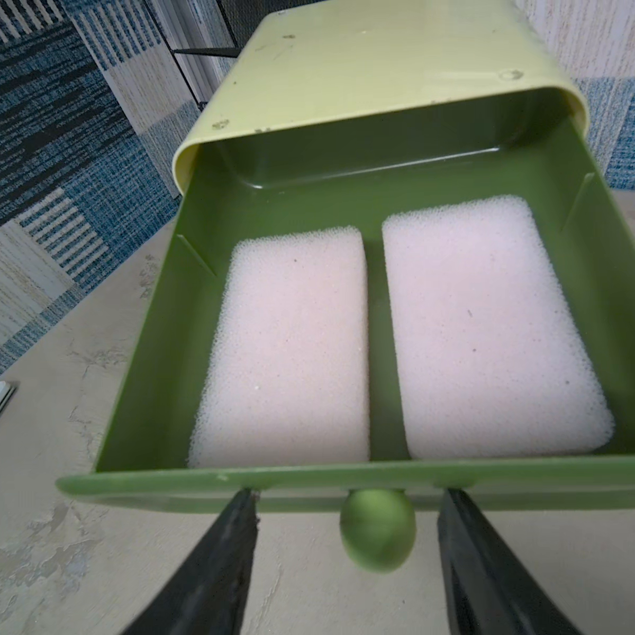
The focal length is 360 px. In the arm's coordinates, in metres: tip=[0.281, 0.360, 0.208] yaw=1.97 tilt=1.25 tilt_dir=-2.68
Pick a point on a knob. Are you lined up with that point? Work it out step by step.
Knob: pixel (377, 531)
Going straight down, the gripper lands at: (355, 527)
Offset right in the picture ≈ 0.005 m
Offset up in the picture ≈ 0.000 m
Picture right, in the arm's axes = (cos(yaw), sin(yaw)) = (cos(1.97), sin(1.97)) = (-0.389, 0.921)
Picture up, in the arm's axes = (-sin(yaw), cos(yaw)) = (-0.921, -0.389)
Move = offset right * picture right + offset up * picture up = 0.005 * (-0.389, 0.921) + 0.000 * (-0.921, -0.389) = (-0.002, 0.005) m
New position = tip + move = (0.281, 0.360) + (-0.002, 0.005) = (0.279, 0.365) m
Distance to move = sqrt((-0.002)^2 + 0.005^2) = 0.005 m
Lined up (within 0.02 m)? 0.005 < 0.02, so yes
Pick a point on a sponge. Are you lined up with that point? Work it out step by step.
Sponge: pixel (288, 352)
Going straight down, the gripper lands at: (355, 527)
Offset right in the picture ≈ -0.034 m
Offset up in the picture ≈ 0.072 m
Picture right, in the arm's axes = (cos(yaw), sin(yaw)) = (cos(1.97), sin(1.97)) = (-0.389, 0.921)
Picture up, in the arm's axes = (-sin(yaw), cos(yaw)) = (-0.921, -0.389)
Move = offset right * picture right + offset up * picture up = -0.034 * (-0.389, 0.921) + 0.072 * (-0.921, -0.389) = (-0.053, -0.059) m
New position = tip + move = (0.281, 0.360) + (-0.053, -0.059) = (0.228, 0.301) m
Distance to move = sqrt((-0.053)^2 + (-0.059)^2) = 0.079 m
Lined up (within 0.02 m)? 0.079 >= 0.02, so no
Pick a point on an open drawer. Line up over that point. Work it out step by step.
Open drawer: pixel (156, 352)
Going straight down, the gripper lands at: (355, 527)
Offset right in the picture ≈ -0.088 m
Offset up in the picture ≈ 0.067 m
Picture right, in the arm's axes = (cos(yaw), sin(yaw)) = (cos(1.97), sin(1.97)) = (-0.389, 0.921)
Picture up, in the arm's axes = (-sin(yaw), cos(yaw)) = (-0.921, -0.389)
Move = offset right * picture right + offset up * picture up = -0.088 * (-0.389, 0.921) + 0.067 * (-0.921, -0.389) = (-0.027, -0.107) m
New position = tip + move = (0.281, 0.360) + (-0.027, -0.107) = (0.254, 0.253) m
Distance to move = sqrt((-0.027)^2 + (-0.107)^2) = 0.110 m
Lined up before moving (within 0.02 m)? 0.110 >= 0.02, so no
